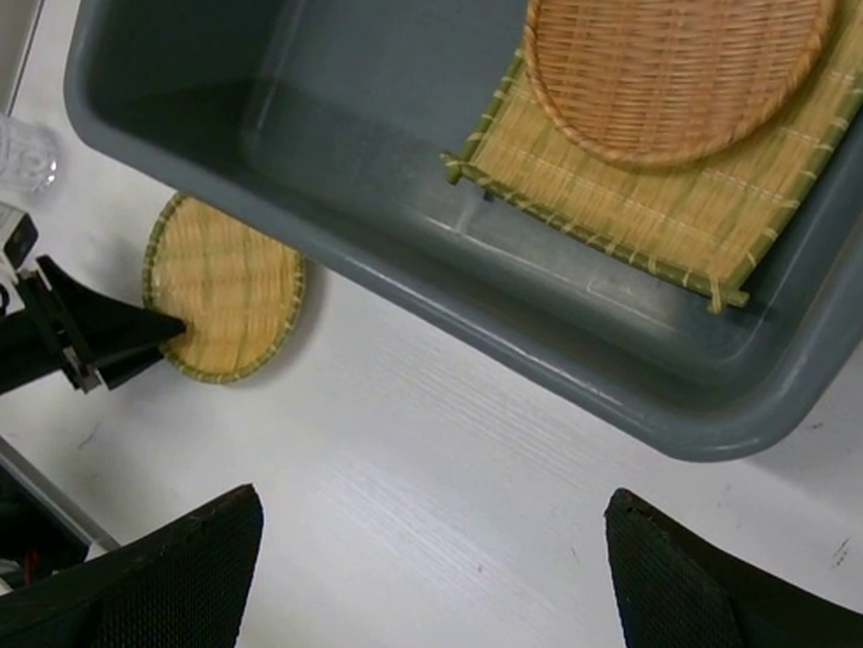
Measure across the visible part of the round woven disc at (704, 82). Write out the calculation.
True size ≈ 15.7 cm
Opposite edges: (531, 82), (800, 82)
Size in pixels = 800 - 531 = 269 px
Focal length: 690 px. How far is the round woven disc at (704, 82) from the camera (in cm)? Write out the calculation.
Distance = focal length × true size / size in pixels = 690 × 15.7 / 269 = 40.3 cm
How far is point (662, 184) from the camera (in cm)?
42.2
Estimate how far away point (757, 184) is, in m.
0.40
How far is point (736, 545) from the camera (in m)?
0.42
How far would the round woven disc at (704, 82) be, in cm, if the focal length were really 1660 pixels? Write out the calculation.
Distance = focal length × true size / size in pixels = 1660 × 15.7 / 269 = 96.9 cm
